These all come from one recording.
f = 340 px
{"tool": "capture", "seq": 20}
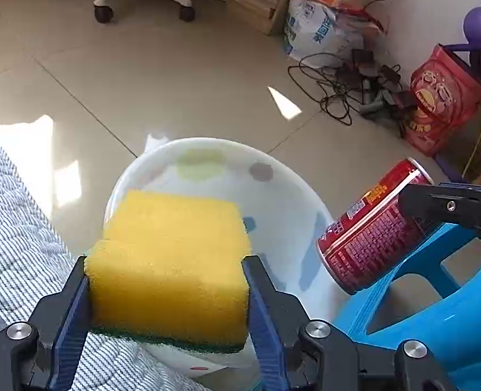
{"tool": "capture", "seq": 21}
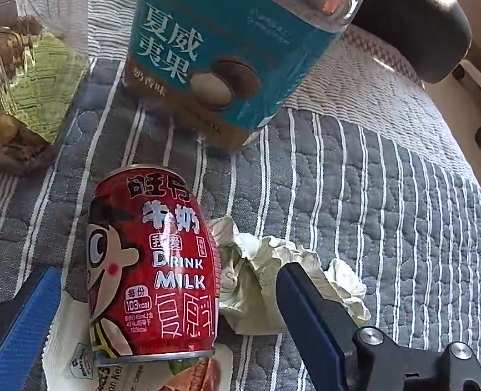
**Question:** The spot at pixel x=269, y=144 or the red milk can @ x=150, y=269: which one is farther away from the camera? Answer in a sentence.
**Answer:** The spot at pixel x=269, y=144 sits farther back.

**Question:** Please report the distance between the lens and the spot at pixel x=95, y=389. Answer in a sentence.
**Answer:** Its depth is about 12.9 cm.

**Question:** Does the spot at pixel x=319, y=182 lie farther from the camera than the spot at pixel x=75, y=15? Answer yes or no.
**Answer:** yes

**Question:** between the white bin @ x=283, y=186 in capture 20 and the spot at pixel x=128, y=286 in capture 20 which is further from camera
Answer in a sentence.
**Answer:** That would be the white bin @ x=283, y=186 in capture 20.

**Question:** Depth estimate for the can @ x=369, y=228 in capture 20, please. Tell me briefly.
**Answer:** Somewhere near 19.7 cm.

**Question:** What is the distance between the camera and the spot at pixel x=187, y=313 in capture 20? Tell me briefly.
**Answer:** Roughly 10.1 cm from the viewpoint.

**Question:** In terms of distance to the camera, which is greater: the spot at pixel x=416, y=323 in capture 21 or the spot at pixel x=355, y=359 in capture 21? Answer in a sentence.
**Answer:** The spot at pixel x=416, y=323 in capture 21 sits farther back.

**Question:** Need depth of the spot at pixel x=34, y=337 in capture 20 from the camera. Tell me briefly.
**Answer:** Somewhere near 6.5 cm.

